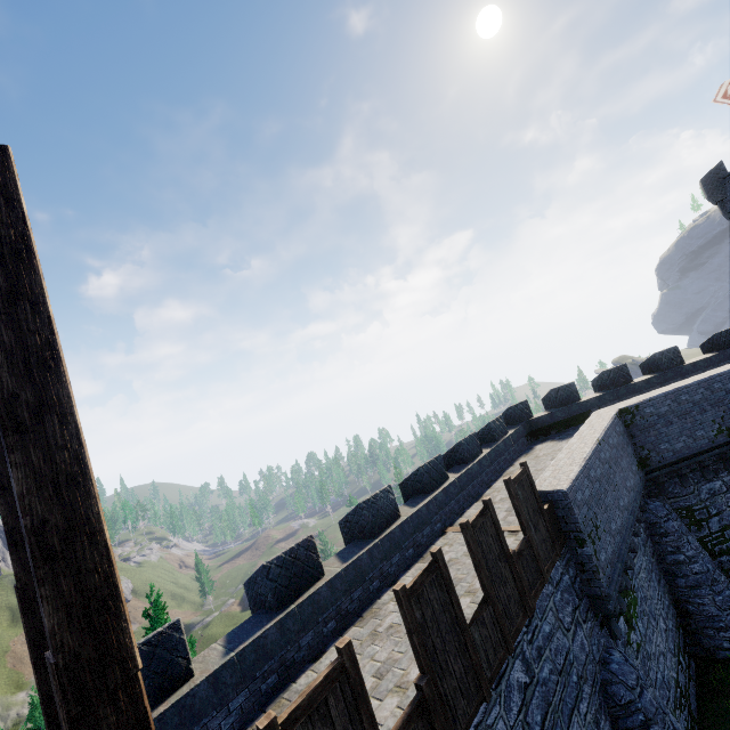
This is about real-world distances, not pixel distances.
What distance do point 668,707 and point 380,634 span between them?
9.48m

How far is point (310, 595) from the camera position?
7703mm

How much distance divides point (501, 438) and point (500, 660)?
1137 cm

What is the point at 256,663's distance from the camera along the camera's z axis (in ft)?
21.7

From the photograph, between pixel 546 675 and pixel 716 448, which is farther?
pixel 716 448

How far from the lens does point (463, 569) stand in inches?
341

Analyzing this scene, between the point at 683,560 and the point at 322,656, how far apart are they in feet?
45.3

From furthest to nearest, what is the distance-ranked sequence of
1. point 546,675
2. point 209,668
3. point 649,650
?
point 649,650, point 546,675, point 209,668

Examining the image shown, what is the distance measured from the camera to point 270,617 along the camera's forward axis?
23.9ft

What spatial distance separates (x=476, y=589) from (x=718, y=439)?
13672 millimetres

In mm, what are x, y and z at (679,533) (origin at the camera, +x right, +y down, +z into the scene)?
(11650, 6237, 13531)

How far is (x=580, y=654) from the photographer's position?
7707 millimetres

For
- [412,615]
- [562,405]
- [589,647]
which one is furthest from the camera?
[562,405]

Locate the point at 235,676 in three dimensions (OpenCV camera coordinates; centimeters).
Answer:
(-225, 541, 633)

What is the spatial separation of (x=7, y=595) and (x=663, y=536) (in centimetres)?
10529

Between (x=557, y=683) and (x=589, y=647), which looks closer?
(x=557, y=683)

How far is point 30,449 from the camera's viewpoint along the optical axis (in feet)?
6.44

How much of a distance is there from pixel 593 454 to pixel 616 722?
19.7 feet

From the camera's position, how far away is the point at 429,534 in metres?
10.8

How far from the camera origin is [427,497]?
1152 cm

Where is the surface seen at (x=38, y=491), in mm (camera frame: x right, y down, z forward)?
(-1733, 668, 1936)

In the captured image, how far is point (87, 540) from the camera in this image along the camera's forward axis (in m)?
2.01

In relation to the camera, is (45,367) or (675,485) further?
(675,485)
